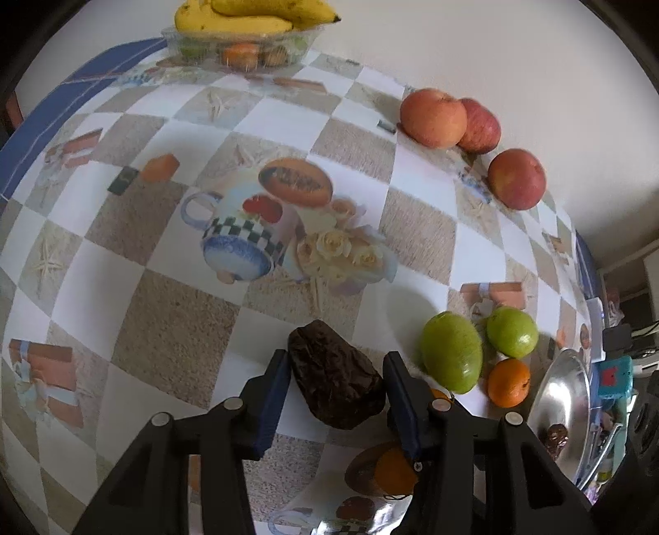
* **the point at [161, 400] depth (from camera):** 11 centimeters
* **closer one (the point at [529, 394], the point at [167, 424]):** the point at [167, 424]
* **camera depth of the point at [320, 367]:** 11 centimeters
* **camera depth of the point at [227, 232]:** 14 centimeters
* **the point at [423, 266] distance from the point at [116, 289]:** 21 centimeters
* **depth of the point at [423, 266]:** 18 centimeters
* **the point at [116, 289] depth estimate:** 11 centimeters
